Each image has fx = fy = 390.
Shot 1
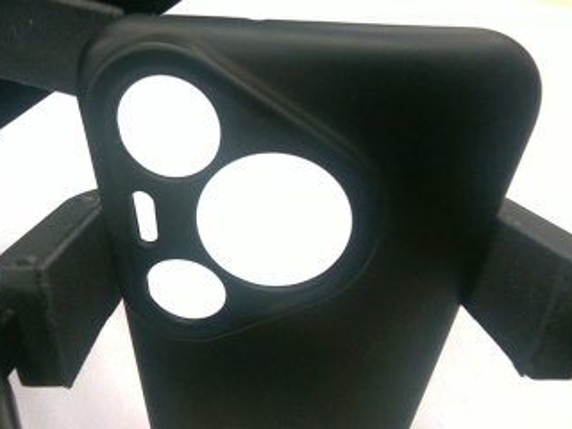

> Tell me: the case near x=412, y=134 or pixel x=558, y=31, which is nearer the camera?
I'd say the case near x=412, y=134.
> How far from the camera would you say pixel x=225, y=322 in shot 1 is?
It's about 3.3in away.
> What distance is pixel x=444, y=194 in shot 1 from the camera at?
Close to 2.7in.
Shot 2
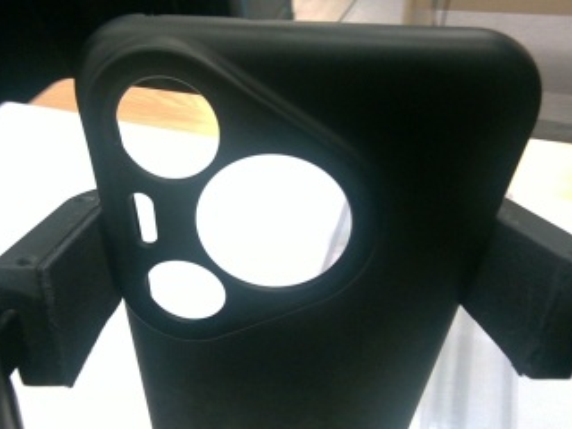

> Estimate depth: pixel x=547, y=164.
The camera is 15.4in from pixel x=547, y=164.
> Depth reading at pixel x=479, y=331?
Approximately 10.5in.
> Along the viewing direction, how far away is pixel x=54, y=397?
Approximately 10.4in.
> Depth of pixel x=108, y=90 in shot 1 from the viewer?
The camera is 2.5in from pixel x=108, y=90 in shot 1.
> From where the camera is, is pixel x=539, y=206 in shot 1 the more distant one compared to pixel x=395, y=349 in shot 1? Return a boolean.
True
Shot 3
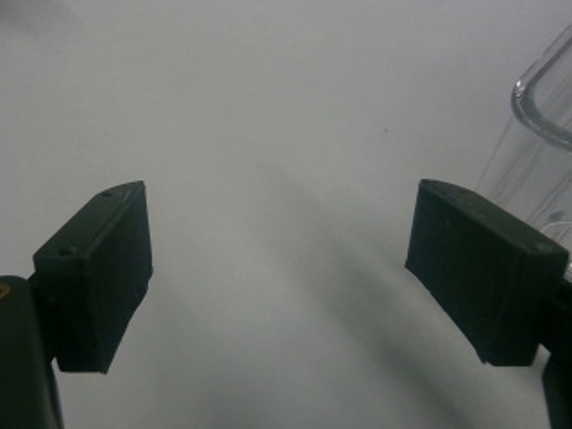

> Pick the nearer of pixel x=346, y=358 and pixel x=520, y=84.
Pixel x=346, y=358.
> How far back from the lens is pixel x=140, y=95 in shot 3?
The camera is 8.0in from pixel x=140, y=95 in shot 3.
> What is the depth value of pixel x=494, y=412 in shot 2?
Approximately 9.3in.
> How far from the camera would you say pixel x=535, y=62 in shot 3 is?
Pixel x=535, y=62 in shot 3 sits about 6.6in away.
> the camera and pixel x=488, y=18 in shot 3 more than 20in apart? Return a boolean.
False
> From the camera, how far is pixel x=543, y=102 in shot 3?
Approximately 6.2in.
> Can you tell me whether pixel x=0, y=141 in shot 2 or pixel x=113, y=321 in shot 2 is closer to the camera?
Pixel x=113, y=321 in shot 2 is in front.
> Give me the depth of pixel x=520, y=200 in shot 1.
Somewhere near 8.7in.
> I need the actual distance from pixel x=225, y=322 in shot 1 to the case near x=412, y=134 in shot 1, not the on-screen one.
About 2.1in, straight-line.
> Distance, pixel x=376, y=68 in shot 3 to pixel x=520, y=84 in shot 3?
Estimated: 2.3in.
